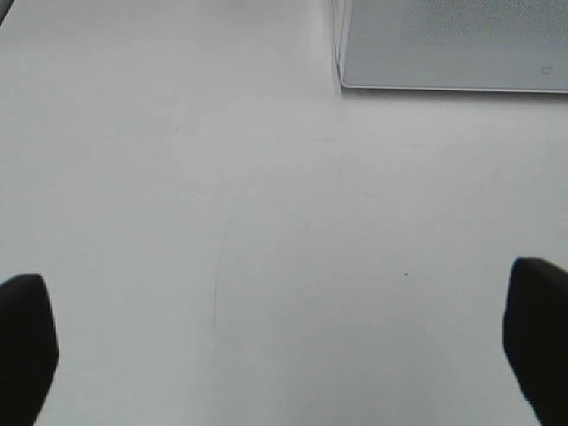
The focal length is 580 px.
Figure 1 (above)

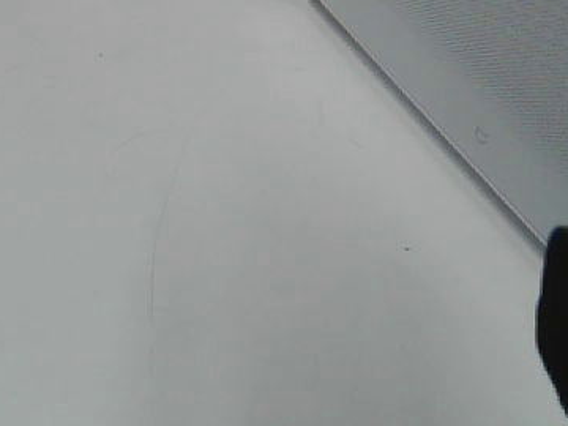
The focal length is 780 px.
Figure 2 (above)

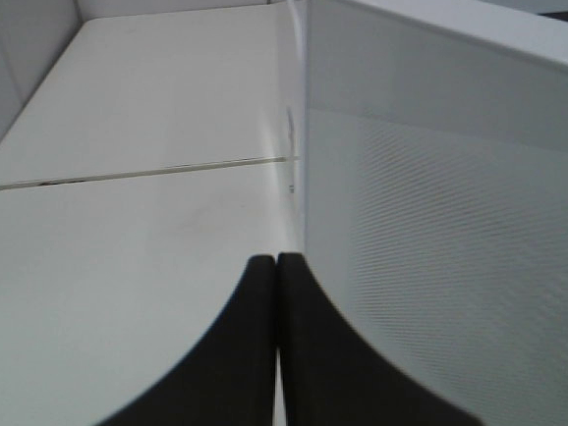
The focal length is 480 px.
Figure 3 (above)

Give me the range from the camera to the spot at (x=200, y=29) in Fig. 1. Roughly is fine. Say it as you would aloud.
fifty-eight centimetres
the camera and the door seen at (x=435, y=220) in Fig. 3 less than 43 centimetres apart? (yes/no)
yes
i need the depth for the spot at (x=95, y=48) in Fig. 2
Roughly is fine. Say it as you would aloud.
forty-eight centimetres
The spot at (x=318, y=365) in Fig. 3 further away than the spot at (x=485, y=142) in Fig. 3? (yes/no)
no
